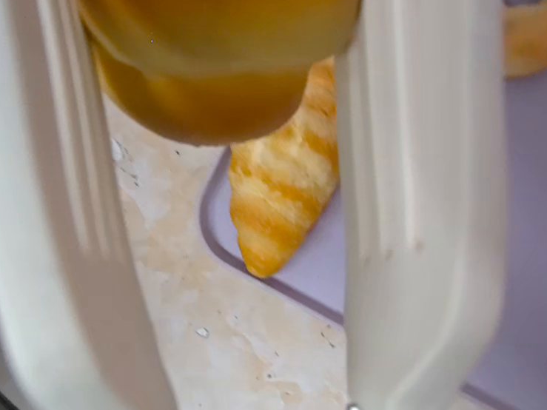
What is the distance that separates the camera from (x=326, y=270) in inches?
11.96

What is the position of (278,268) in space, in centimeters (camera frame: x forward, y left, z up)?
(28.7, -0.4, -3.5)

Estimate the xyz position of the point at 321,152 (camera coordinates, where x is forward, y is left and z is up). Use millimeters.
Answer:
(276, -27, 26)

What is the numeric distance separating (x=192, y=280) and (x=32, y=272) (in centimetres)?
26.8

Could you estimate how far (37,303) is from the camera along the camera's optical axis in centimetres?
4.9

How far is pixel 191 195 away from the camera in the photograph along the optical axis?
324mm

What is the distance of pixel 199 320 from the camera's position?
30.7 cm

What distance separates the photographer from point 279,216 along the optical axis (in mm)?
279

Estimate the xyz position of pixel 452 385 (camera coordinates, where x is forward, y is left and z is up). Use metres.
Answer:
(0.056, -0.021, -0.020)

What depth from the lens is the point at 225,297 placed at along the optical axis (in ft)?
1.012

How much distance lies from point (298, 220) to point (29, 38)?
0.232 meters

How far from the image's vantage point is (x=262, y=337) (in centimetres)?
30.1

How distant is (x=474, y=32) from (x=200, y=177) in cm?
27.8

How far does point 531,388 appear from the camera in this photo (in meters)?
0.277

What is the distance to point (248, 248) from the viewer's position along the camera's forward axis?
28.5cm
